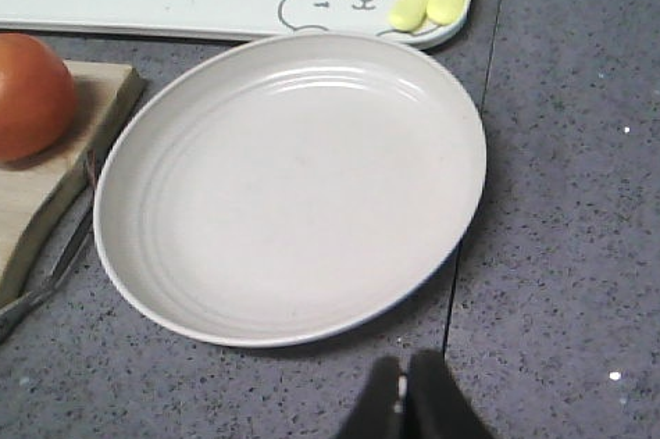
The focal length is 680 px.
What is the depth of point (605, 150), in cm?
34.4
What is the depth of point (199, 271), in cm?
33.3
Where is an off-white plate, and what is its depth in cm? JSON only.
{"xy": [293, 185], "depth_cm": 35.8}
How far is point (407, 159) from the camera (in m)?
0.35
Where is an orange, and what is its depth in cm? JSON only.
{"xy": [20, 92], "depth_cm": 35.3}
